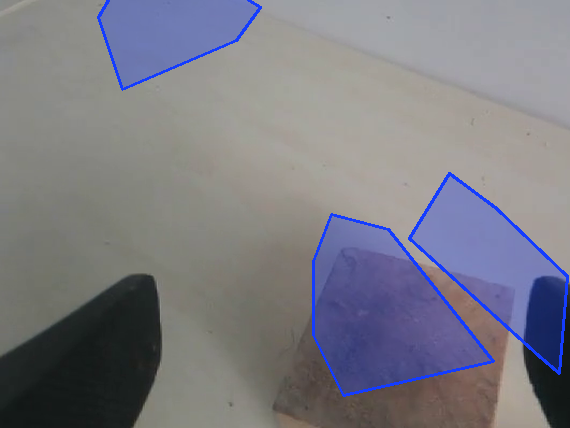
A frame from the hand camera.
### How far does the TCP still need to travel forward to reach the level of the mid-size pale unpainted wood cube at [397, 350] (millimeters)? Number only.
27

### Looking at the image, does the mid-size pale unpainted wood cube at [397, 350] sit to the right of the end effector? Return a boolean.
True

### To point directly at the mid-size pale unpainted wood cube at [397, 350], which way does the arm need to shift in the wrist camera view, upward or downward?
down

